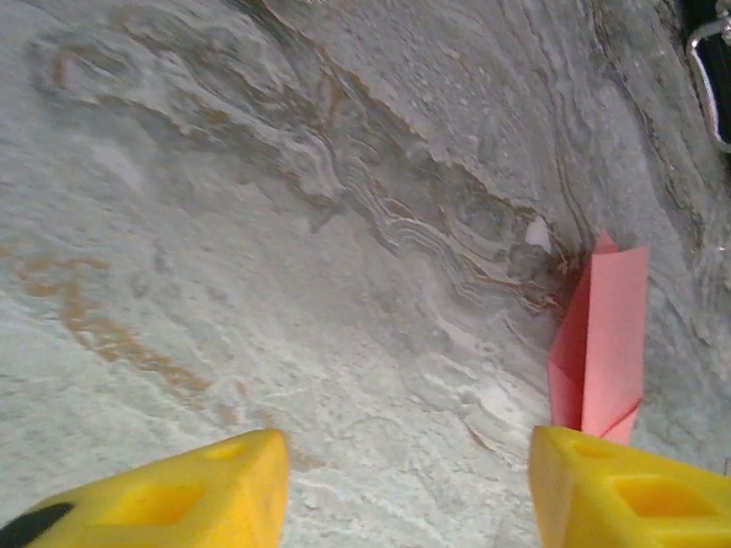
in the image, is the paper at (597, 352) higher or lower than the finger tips higher
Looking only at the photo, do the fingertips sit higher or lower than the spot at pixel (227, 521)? higher
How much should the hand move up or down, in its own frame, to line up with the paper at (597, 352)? down by 93 mm
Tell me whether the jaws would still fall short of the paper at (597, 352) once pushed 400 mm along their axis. nope
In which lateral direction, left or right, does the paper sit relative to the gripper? right
